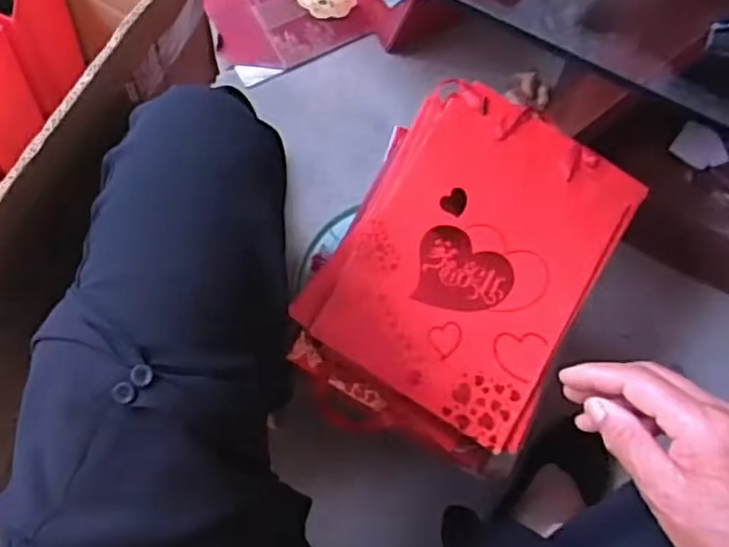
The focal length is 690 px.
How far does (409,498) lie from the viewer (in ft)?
2.78

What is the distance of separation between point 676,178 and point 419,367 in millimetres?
419

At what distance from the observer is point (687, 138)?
0.84m

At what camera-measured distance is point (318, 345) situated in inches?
24.82

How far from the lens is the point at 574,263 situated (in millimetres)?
672

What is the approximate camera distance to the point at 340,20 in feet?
3.04

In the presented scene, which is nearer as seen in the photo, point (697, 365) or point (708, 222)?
point (708, 222)

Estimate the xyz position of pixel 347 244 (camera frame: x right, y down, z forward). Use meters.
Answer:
(-0.020, -0.029, 0.664)

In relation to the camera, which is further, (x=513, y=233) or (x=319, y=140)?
(x=319, y=140)

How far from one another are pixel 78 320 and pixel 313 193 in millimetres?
559

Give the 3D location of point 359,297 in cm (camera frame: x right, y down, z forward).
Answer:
(-0.9, 2.0, 61.7)

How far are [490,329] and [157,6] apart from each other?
0.39 meters

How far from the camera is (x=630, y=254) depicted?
0.91 m

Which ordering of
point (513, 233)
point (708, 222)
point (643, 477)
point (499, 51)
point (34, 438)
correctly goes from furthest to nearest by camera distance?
point (499, 51)
point (708, 222)
point (513, 233)
point (643, 477)
point (34, 438)

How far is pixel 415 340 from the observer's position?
62.4cm

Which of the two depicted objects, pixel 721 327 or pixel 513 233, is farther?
pixel 721 327

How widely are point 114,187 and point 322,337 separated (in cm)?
29.0

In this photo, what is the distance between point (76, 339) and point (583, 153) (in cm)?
51.5

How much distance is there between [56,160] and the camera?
1.406 feet

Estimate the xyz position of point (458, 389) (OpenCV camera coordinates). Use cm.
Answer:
(7.5, 9.8, 62.8)

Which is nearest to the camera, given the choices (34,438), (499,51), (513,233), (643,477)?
(34,438)

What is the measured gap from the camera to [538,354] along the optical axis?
0.65 metres

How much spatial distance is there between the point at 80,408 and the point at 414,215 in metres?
0.38
